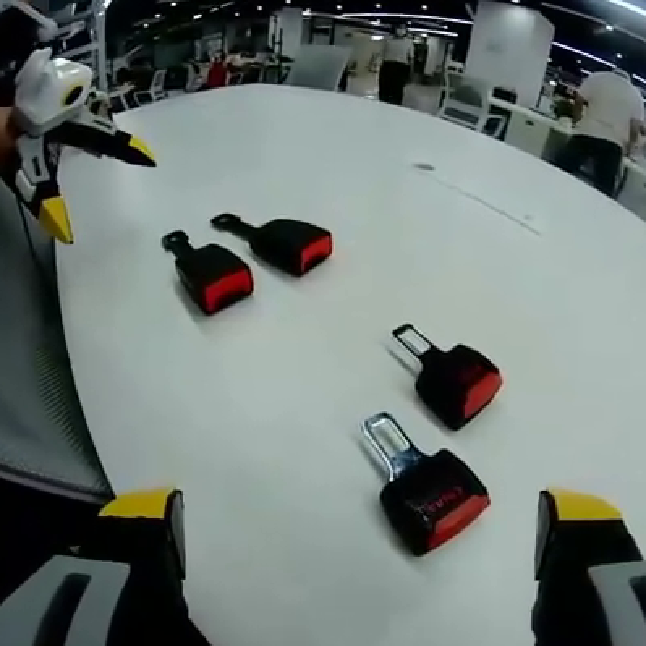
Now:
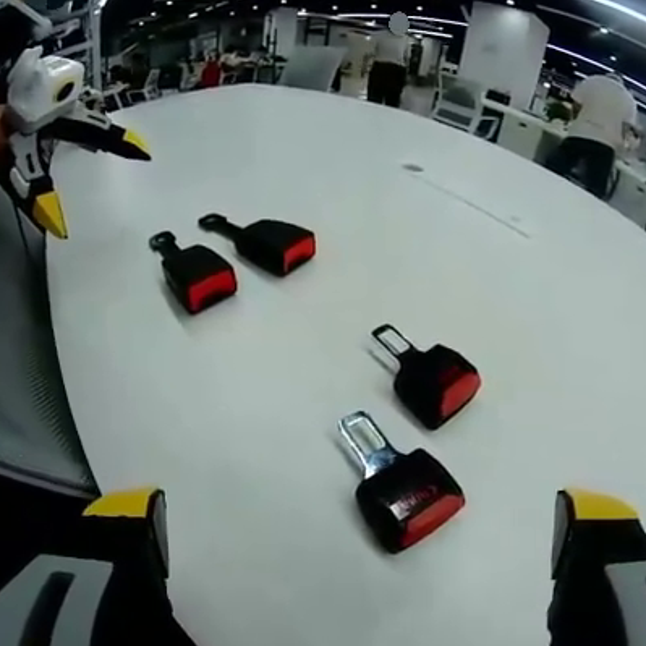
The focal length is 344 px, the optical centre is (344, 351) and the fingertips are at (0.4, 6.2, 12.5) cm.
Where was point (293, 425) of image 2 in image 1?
[315, 426]
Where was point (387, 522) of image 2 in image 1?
[414, 524]
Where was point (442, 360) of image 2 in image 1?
[464, 360]
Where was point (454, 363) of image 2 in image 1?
[476, 363]
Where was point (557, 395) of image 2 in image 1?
[574, 395]
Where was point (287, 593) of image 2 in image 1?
[309, 595]
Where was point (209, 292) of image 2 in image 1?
[225, 292]
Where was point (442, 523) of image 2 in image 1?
[467, 525]
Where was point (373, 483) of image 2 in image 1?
[398, 485]
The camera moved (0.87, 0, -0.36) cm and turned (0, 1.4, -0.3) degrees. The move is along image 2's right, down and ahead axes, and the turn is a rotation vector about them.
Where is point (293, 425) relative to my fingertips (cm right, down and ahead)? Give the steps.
In image 1: (315, 426)
Lens distortion: small
Corrected for the turn = (315, 426) rotated by (0, -1.4, 0.3) degrees = (306, 426)
Shift in x = 306 − 293 = 13 px
Pixels from centre = 306 − 344 = -38 px
Depth = (focal length × move right − pixels from centre × move ahead) / shift = (344 × 0.87 − (-38) × (-0.36)) / 13 = (299.28 − 13.68) / 13 = 285.6 / 13 = 22.0 cm
Right of the camera = (x − centre x) × depth / focal length = (293 − 344) × 22.0 / 344 = -3.3 cm
Down from the camera = (y − centre y) × depth / focal length = (425 − 351) × 22.0 / 344 = 4.7 cm
Offset = (right, down, depth) − fingertips = (-3.3, 4.7, 22.0) − (0.4, 6.2, 12.5) = (-3.7, -1.5, 9.5) cm
Would closing now pinch that exact spot? no
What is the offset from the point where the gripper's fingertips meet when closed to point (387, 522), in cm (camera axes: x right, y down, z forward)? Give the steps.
In image 1: (414, 524)
Lens distortion: too large to triangulate
Estimated depth ≈ 16.9 cm
Right of the camera ≈ 2.4 cm
Down from the camera ≈ 9.3 cm
Offset = (right, down, depth) − fingertips = (2.4, 9.3, 16.9) − (0.4, 6.2, 12.5) = (2.0, 3.1, 4.4) cm
Would closing now pinch that exact spot? no
